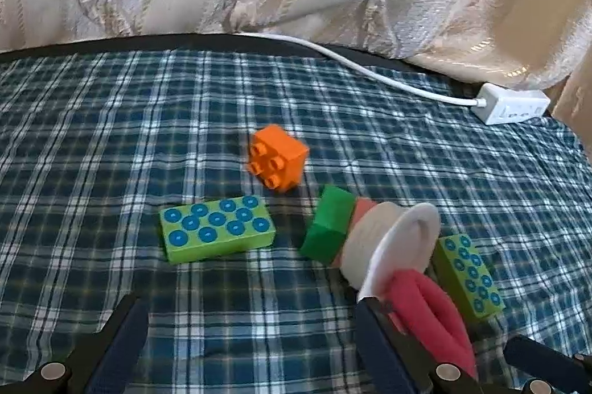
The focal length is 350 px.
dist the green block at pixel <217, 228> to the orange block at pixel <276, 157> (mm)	60
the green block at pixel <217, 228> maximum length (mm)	62
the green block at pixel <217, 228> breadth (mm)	32
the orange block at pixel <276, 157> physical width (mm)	40
